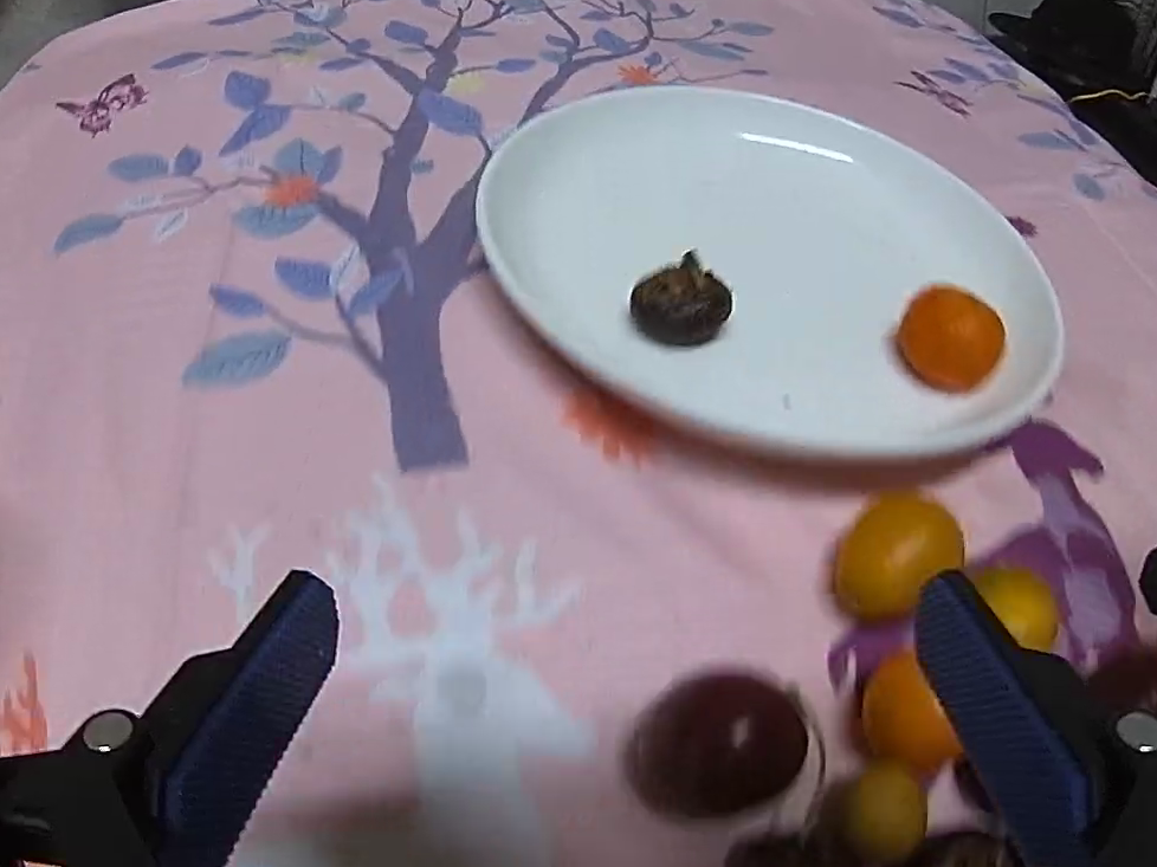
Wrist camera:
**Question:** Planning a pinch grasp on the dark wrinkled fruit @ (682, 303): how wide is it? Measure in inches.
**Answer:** 1.4 inches

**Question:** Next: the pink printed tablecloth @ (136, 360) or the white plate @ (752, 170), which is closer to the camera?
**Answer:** the pink printed tablecloth

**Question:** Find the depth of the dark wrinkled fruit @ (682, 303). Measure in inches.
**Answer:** 10.3 inches

